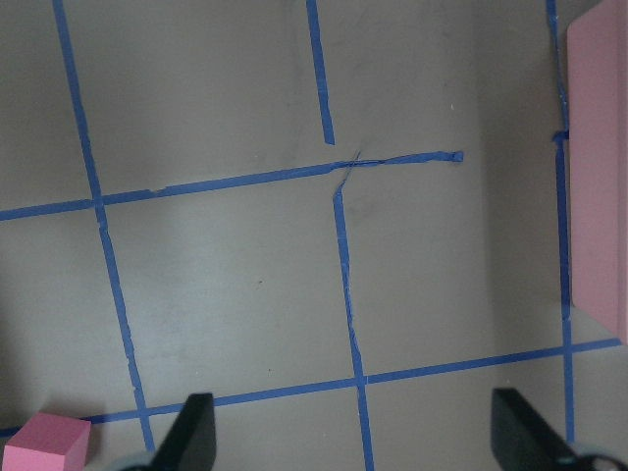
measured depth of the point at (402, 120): 470 millimetres
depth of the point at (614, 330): 428 millimetres
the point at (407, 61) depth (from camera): 461 millimetres
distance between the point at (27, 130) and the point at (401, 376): 473 millimetres
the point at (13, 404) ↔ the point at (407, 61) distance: 568 millimetres
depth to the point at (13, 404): 508 millimetres
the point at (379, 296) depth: 499 millimetres
